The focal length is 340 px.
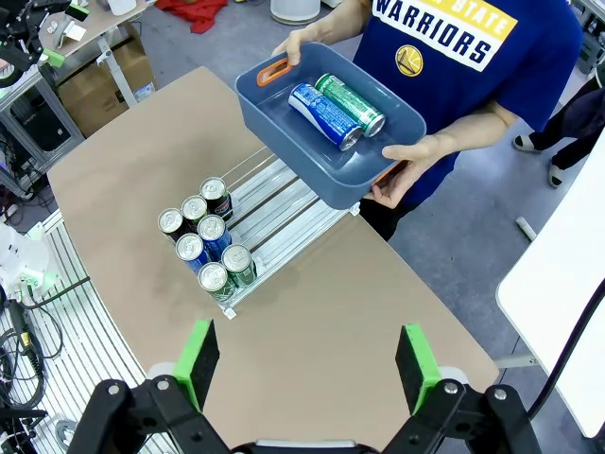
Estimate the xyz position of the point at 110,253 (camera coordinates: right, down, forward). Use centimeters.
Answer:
(-45.5, 4.0, 73.2)

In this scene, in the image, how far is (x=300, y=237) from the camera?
75.5 cm

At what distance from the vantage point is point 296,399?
2.081ft

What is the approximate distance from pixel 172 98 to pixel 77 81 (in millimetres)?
1242

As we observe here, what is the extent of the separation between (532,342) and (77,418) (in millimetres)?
1212

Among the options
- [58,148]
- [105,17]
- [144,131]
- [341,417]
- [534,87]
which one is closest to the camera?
[534,87]

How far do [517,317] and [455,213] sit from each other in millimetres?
1172

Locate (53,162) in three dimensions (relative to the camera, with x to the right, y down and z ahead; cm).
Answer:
(-149.1, -44.5, 165.0)

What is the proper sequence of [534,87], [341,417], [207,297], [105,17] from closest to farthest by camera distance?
[534,87] < [341,417] < [207,297] < [105,17]

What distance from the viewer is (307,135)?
0.582 m

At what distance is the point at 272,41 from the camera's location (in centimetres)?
221.7

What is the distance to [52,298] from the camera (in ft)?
2.525

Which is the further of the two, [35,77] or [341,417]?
[35,77]

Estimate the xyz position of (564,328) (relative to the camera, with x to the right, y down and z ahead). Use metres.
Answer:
(0.716, 0.251, 0.711)

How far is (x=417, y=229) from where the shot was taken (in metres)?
1.754

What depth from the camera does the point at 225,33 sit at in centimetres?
225.1

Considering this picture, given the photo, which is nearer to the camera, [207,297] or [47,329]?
[207,297]

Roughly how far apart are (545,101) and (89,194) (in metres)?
1.053

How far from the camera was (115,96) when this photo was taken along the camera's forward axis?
1.716m

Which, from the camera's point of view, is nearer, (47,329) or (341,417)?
(341,417)

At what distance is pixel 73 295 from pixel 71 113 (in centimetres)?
135.4

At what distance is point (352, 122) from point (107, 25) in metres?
1.527

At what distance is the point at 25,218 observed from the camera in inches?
64.78
